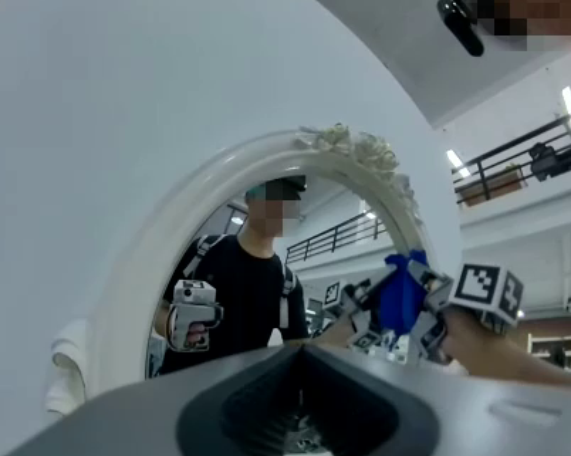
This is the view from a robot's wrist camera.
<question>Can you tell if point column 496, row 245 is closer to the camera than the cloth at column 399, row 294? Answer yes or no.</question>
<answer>no</answer>
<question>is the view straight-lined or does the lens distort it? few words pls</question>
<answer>wide-angle, fisheye-like distortion</answer>
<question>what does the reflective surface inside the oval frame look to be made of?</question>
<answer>mirrored glass</answer>
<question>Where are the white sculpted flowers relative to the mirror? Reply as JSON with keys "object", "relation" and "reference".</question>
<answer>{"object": "white sculpted flowers", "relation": "on", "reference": "mirror frame"}</answer>
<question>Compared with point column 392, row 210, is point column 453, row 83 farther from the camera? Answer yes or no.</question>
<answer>yes</answer>
